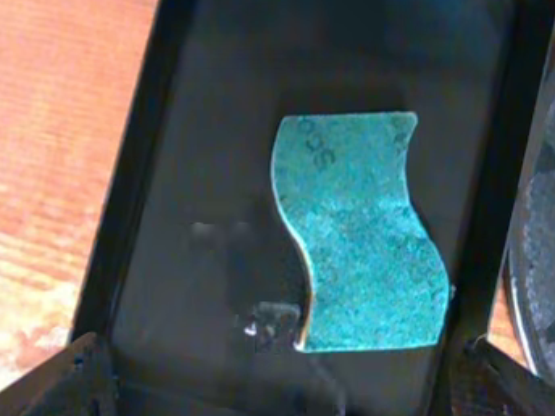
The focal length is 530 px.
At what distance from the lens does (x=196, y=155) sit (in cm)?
27.9

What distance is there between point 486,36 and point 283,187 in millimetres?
140

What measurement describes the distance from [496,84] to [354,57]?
79mm

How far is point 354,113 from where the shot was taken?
279 mm

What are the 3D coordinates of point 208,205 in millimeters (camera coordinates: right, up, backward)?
(-36, 2, -279)

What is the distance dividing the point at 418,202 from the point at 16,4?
0.243 meters

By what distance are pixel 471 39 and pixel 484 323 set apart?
15.1 cm

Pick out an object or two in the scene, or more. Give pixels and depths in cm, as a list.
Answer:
- teal sponge (360, 237): 26.7 cm
- small rectangular black tray (168, 131): 27.9 cm

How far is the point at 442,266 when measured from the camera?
10.53 inches

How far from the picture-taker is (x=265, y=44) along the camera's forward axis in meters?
0.279

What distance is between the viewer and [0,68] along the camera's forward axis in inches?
11.04

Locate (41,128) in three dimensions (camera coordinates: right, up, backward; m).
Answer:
(-0.127, 0.043, -0.281)

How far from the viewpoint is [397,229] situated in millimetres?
270

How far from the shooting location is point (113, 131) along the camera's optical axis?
282 millimetres

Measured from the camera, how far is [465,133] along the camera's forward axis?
280mm

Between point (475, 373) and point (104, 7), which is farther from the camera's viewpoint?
point (104, 7)
